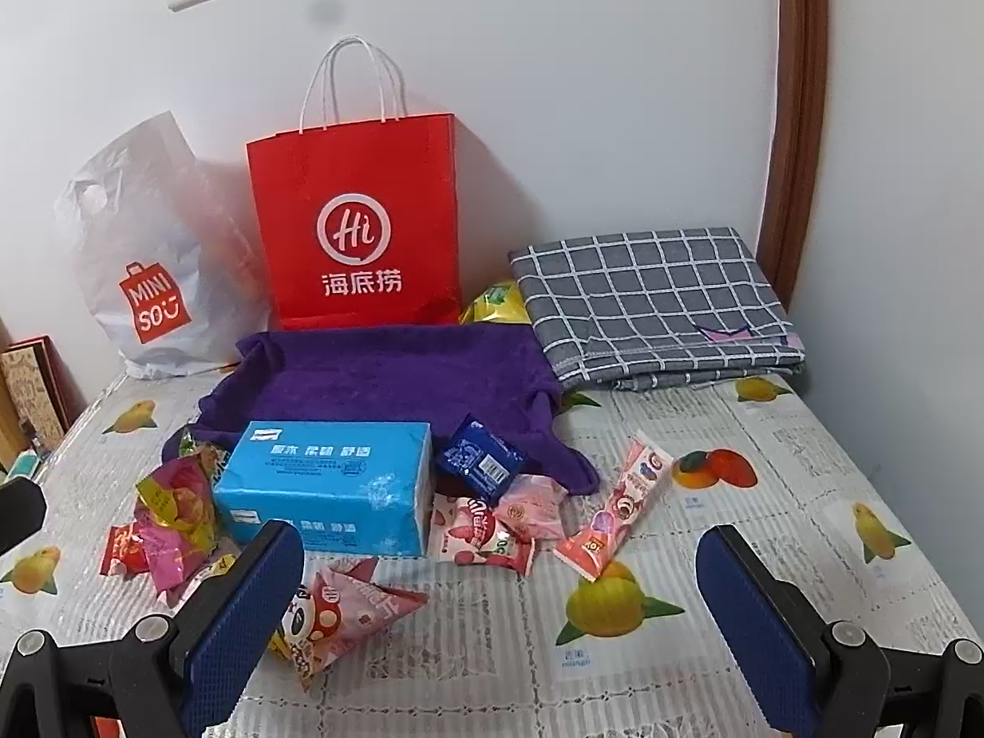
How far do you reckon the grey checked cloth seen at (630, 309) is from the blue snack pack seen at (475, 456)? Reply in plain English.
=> Roughly 309 mm in a straight line.
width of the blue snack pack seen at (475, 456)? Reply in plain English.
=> Somewhere near 56 mm.
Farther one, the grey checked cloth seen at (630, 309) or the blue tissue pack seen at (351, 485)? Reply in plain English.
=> The farther one is the grey checked cloth.
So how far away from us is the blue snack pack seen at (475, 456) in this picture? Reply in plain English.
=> 362 mm or so.
